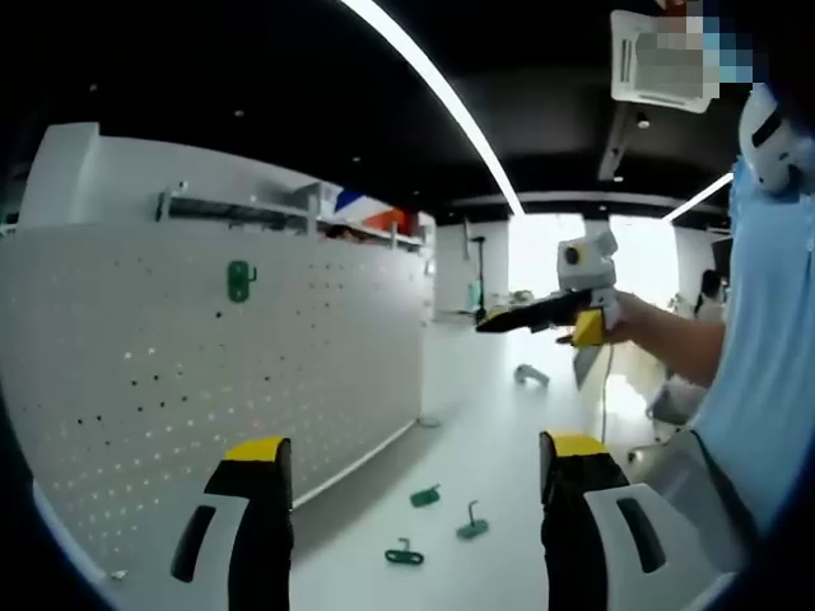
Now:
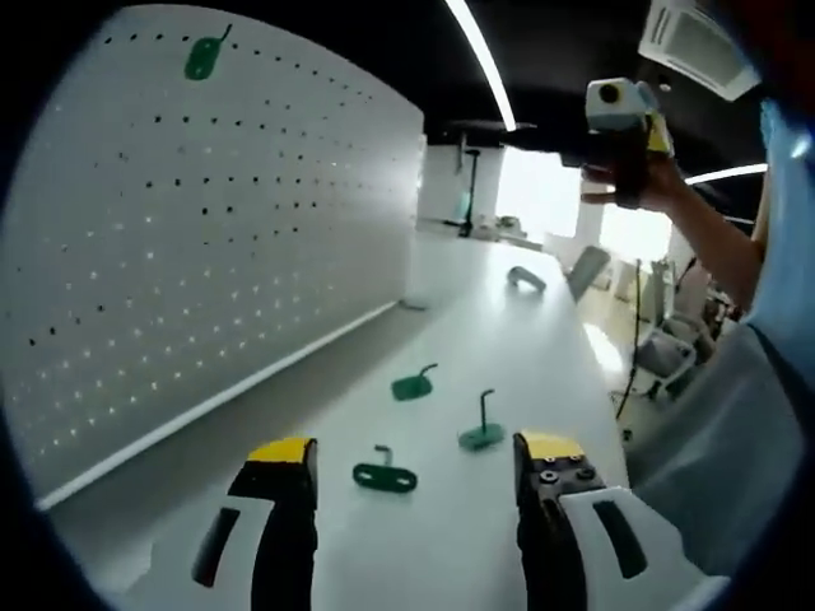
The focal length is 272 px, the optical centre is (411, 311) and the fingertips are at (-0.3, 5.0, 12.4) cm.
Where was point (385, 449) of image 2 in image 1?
[405, 540]
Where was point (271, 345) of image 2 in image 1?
[305, 478]
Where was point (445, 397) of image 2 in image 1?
[449, 503]
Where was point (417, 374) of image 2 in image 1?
[429, 489]
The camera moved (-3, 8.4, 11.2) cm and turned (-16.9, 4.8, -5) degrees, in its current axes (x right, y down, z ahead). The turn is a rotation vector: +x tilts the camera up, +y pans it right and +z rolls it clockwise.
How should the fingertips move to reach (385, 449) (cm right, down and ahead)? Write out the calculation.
Same point in image 1: (405, 540)
Lens distortion: too large to triangulate
Estimated depth ≈ 19.8 cm
Right of the camera ≈ -2.1 cm
Down from the camera ≈ 11.1 cm
Offset = (right, down, depth) - fingertips = (-2.1, 11.1, 19.8) - (-0.3, 5.0, 12.4) = (-1.8, 6.1, 7.4) cm
Is that point where the fingertips would close? no
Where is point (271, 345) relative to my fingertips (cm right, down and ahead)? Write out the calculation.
Same point in image 1: (305, 478)
Lens distortion: too large to triangulate
Estimated depth ≈ 26.3 cm
Right of the camera ≈ -15.0 cm
Down from the camera ≈ 3.7 cm
Offset = (right, down, depth) - fingertips = (-15.0, 3.7, 26.3) - (-0.3, 5.0, 12.4) = (-14.7, -1.3, 13.9) cm
Is that point where the fingertips would close? no
